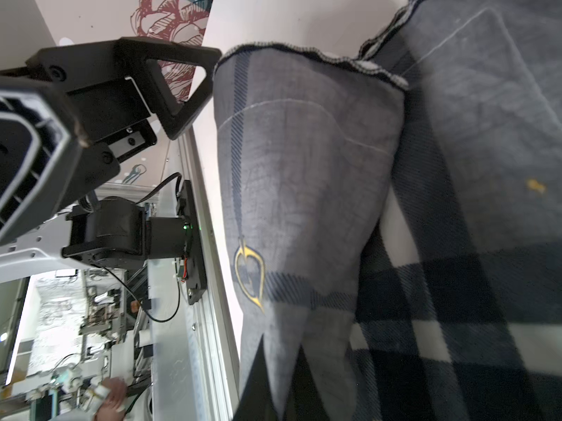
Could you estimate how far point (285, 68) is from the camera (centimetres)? 8.8 cm
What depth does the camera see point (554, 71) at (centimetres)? 7.1 cm
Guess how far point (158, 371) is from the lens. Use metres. 0.535 m
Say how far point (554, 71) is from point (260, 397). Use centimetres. 12.2 cm
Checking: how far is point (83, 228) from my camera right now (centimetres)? 27.9 cm
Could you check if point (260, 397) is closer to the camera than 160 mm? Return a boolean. True
